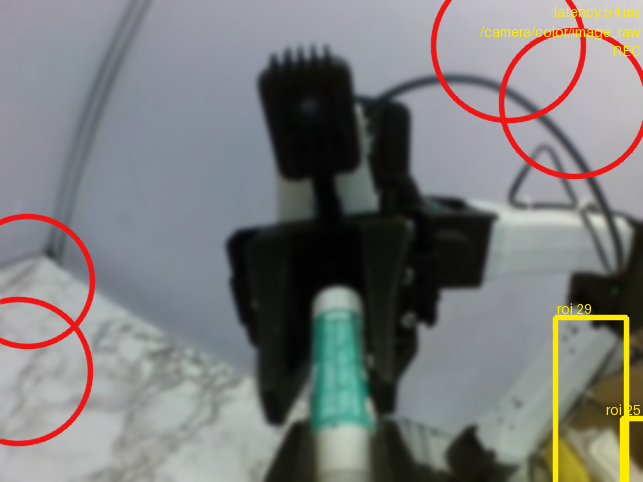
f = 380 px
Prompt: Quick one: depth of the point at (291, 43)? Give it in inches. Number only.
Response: 20.8

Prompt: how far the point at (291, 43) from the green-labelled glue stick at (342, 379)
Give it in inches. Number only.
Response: 21.4

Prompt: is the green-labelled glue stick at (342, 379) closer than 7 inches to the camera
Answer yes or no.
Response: Yes

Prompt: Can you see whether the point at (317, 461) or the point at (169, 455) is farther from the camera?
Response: point at (169, 455)

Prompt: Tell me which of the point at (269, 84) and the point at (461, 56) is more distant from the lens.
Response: point at (461, 56)

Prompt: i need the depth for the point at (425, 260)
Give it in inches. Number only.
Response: 7.0

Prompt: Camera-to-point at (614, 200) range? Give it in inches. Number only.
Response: 19.9

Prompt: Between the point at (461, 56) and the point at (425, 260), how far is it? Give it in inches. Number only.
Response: 18.1

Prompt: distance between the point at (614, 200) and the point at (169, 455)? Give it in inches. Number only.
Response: 29.2

